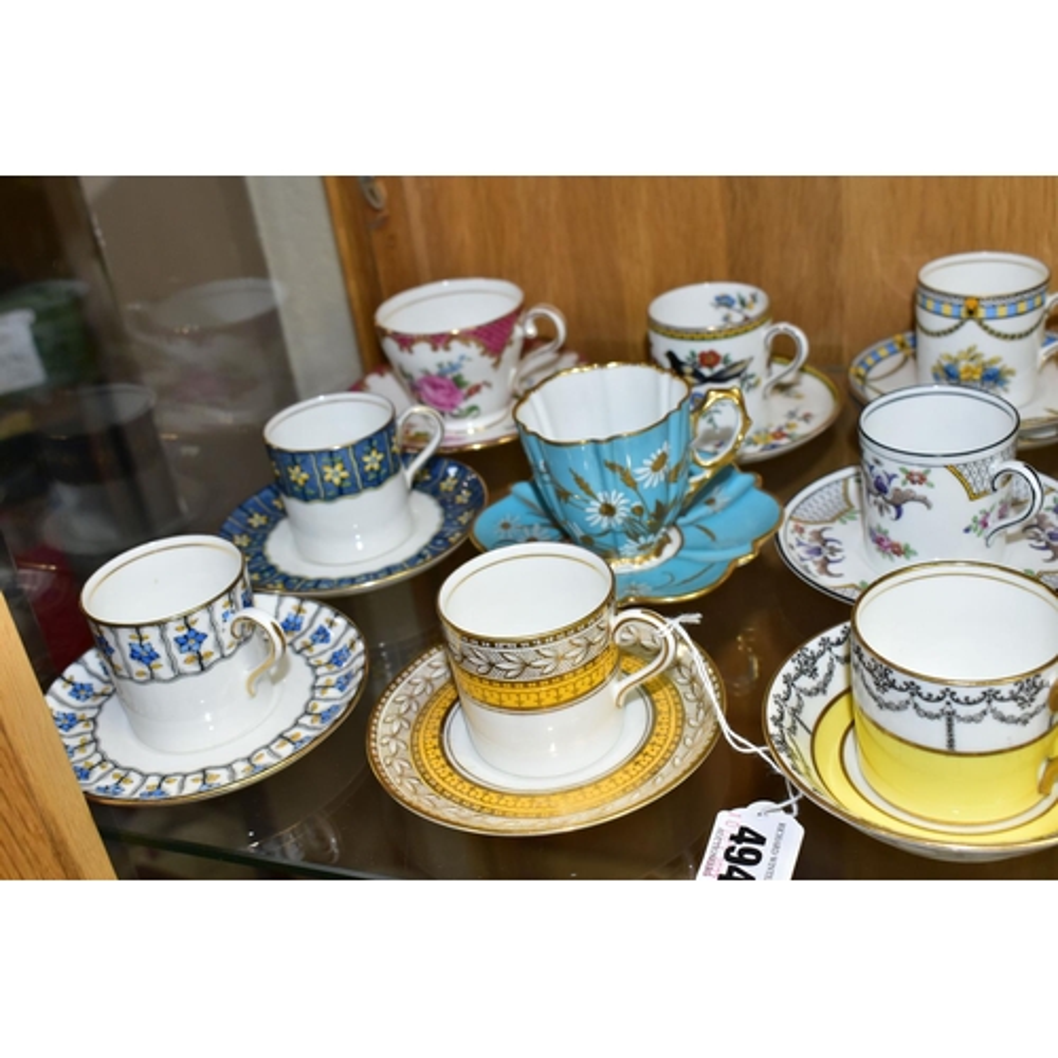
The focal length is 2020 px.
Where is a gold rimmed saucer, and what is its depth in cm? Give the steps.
Pixel: (538, 807)
Edges: (373, 764), (716, 739)
Apparent size = √((716 − 373)² + (764 − 739)²) = 344 px
Real size ≈ 11.4 cm
Distance from the camera = focal length × real size / apparent size = 2020 × 11.4 / 344 = 66.9 cm
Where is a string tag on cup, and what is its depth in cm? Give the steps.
Pixel: (754, 824)
Edges: (692, 614), (767, 881)
Apparent size = √((767 − 692)² + (881 − 614)²) = 277 px
Real size ≈ 8.9 cm
Distance from the camera = focal length × real size / apparent size = 2020 × 8.9 / 277 = 64.9 cm
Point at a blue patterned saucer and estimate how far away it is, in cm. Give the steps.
Pixel: (231, 760)
Edges: (70, 764), (367, 667)
Apparent size = √((367 − 70)² + (764 − 667)²) = 312 px
Real size ≈ 10.9 cm
Distance from the camera = focal length × real size / apparent size = 2020 × 10.9 / 312 = 70.6 cm
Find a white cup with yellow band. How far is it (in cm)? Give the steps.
Pixel: (544, 657)
Edges: (519, 544), (568, 773)
Apparent size = √((568 − 519)² + (773 − 544)²) = 234 px
Real size ≈ 7.7 cm
Distance from the camera = focal length × real size / apparent size = 2020 × 7.7 / 234 = 66.5 cm
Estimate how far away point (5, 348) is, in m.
0.73
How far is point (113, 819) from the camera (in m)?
0.69
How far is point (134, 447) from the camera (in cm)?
80.1
